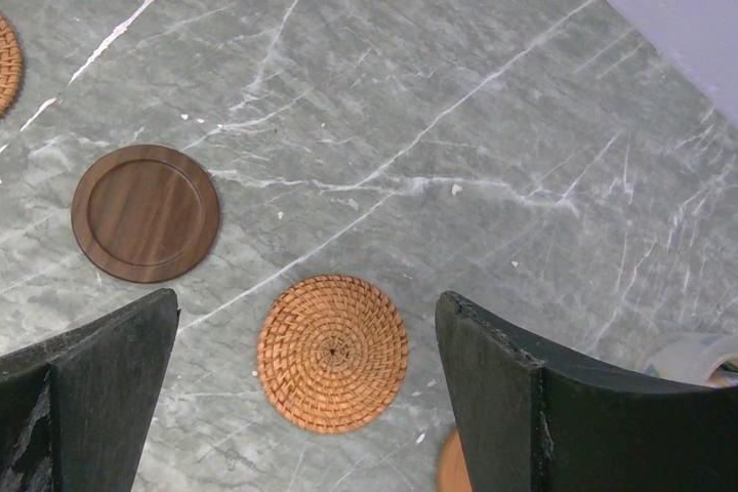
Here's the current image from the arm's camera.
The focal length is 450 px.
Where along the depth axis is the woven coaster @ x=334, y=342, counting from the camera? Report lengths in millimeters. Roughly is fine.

305

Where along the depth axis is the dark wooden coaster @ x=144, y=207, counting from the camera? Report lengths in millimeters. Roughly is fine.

284

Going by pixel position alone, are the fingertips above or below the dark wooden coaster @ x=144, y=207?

below

